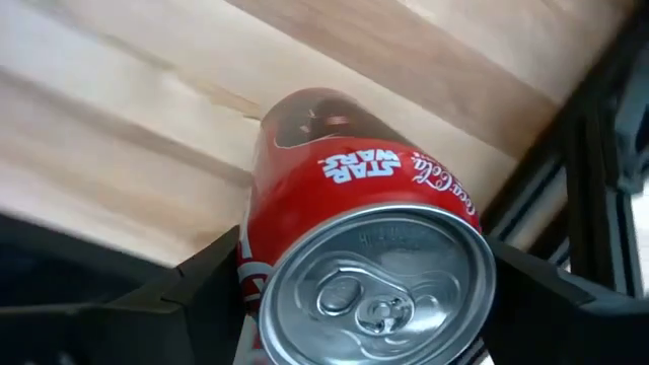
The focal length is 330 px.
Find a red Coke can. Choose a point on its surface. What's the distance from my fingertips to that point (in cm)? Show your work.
Where the fingertips would meet: at (362, 238), depth ≈ 10.9 cm
Red Coke can: at (368, 267), depth ≈ 7.2 cm
Forward = object depth − fingertip depth = 7.2 − 10.9 = -3.7 cm
Right of the fingertips ≈ -0.2 cm
Down from the fingertips ≈ 0.0 cm
Total distance = √(forward² + right² + down²) = √((-3.7)² + (-0.2)² + 0.0²) = 3.7 cm
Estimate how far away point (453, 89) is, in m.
0.21
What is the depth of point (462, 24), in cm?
19.3
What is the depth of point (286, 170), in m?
0.08
